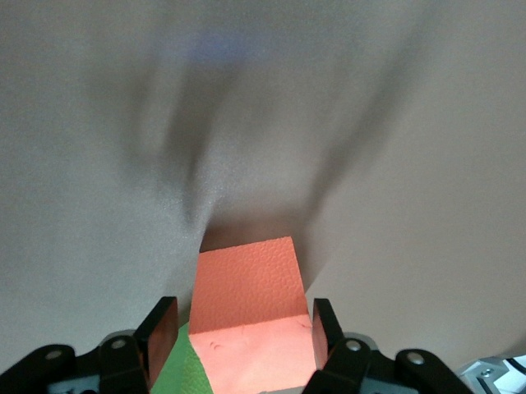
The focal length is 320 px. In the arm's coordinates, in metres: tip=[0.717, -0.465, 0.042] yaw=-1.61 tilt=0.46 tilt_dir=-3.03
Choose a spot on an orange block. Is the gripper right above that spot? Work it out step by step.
Orange block: at (251, 338)
Where the gripper would land: (245, 320)
Gap right in the picture ≈ 0.003 m
Gap up in the picture ≈ 0.008 m (measured parallel to the ground, though from here the point appears below the landing spot)
Picture right, in the arm's axes = (cos(yaw), sin(yaw)) = (cos(-1.61), sin(-1.61)) = (-0.039, -0.999)
Picture up, in the arm's axes = (-sin(yaw), cos(yaw)) = (0.999, -0.039)
Move = gap right × picture right + gap up × picture up = 0.003 × (-0.039, -0.999) + 0.008 × (0.999, -0.039) = (0.008, -0.003) m
Target = tip + move = (0.717, -0.465) + (0.008, -0.003) = (0.725, -0.468) m
Distance to move = √(0.008² + (-0.003)²) = 0.009 m
Lined up (within 0.02 m)? 0.009 < 0.02, so yes
